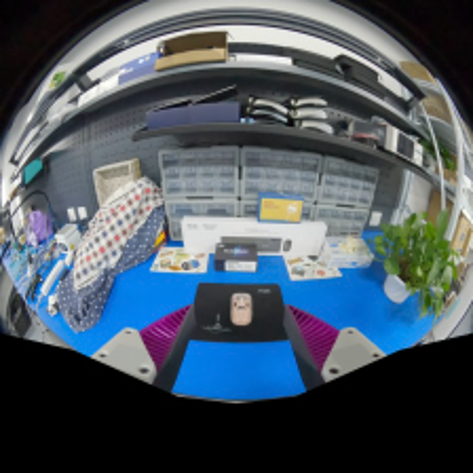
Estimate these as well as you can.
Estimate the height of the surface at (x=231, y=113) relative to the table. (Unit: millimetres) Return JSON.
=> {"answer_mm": 499}
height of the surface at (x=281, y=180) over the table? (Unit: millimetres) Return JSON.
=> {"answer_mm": 280}
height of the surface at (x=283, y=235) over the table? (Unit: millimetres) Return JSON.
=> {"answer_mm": 93}
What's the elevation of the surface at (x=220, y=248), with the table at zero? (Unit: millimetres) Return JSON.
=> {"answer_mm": 53}
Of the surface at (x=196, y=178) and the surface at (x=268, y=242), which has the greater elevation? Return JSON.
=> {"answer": "surface at (x=196, y=178)"}
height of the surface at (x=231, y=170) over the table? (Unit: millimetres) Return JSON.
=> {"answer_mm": 306}
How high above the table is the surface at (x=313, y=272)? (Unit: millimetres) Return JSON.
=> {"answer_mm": 0}
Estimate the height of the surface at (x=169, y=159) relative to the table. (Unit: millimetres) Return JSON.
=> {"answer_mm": 356}
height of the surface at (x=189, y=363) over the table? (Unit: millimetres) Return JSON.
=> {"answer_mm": 0}
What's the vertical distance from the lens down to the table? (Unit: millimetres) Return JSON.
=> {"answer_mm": 438}
